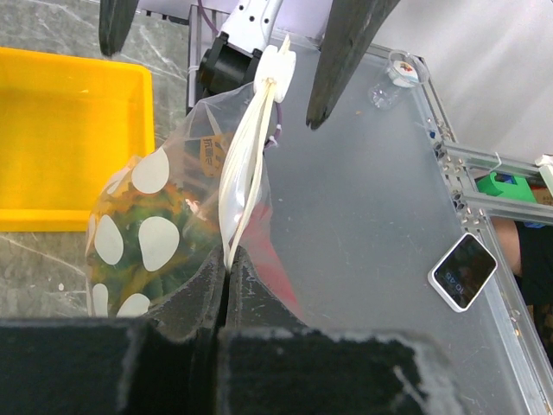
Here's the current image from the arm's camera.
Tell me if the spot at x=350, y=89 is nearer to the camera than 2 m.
Yes.
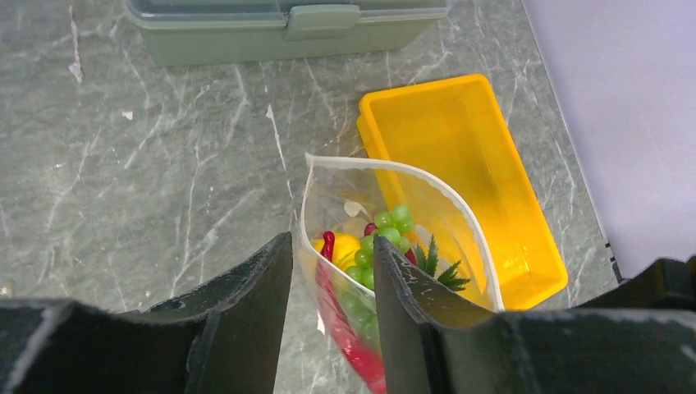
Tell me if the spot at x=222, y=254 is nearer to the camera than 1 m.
Yes.
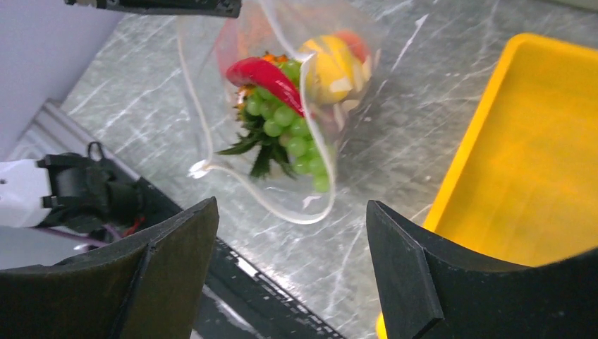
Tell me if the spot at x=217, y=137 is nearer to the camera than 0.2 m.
No.
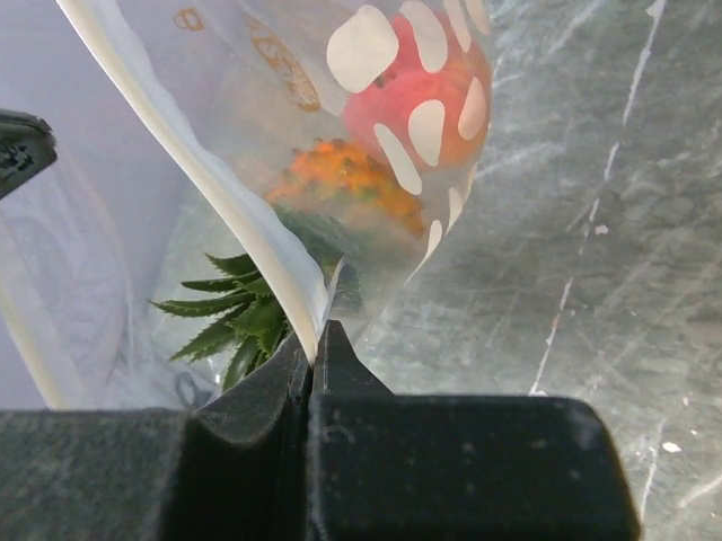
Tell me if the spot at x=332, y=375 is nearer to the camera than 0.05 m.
No.
